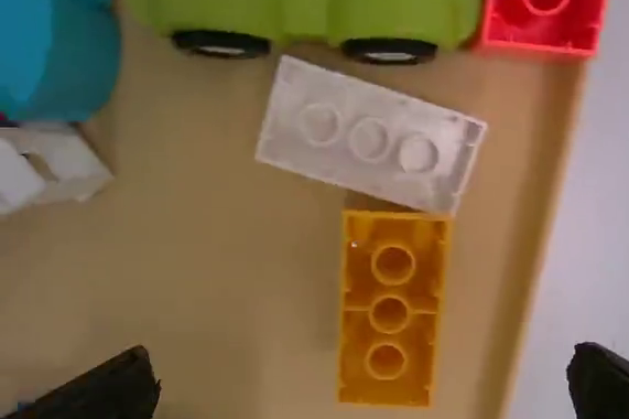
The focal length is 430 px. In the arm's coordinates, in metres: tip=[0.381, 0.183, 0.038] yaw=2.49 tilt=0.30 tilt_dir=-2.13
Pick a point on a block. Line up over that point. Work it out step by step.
Block: at (394, 251)
Where the gripper would land: (367, 302)
Gap right in the picture ≈ 0.008 m
Gap up in the picture ≈ 0.016 m
Picture right, in the arm's axes = (cos(yaw), sin(yaw)) = (cos(2.49), sin(2.49)) = (-0.795, 0.606)
Picture up, in the arm's axes = (-sin(yaw), cos(yaw)) = (-0.606, -0.795)
Move = gap right · picture right + gap up · picture up = 0.008 · (-0.795, 0.606) + 0.016 · (-0.606, -0.795) = (-0.016, -0.008) m
New position = tip + move = (0.381, 0.183) + (-0.016, -0.008) = (0.365, 0.175) m
Length of the move = √((-0.016)² + (-0.008)²) = 0.018 m
Already lined up (within 0.02 m)? 0.018 < 0.02, so yes
